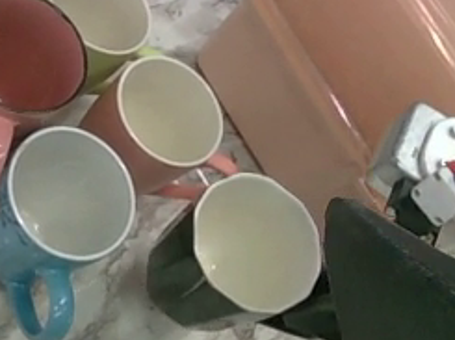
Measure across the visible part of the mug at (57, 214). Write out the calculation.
Real size ≈ 11.1 cm
Opposite edges: (7, 297), (101, 143)
Size in the image = √((101 - 7)² + (297 - 143)²) = 180 px
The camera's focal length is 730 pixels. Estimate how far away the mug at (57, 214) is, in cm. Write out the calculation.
Depth = focal length × real size / size in the image = 730 × 11.1 / 180 = 45.0 cm
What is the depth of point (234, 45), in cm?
61.8
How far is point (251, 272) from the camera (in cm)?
43.5
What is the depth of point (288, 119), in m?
0.598
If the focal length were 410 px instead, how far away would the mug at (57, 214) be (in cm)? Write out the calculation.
Depth = focal length × real size / size in the image = 410 × 11.1 / 180 = 25.3 cm
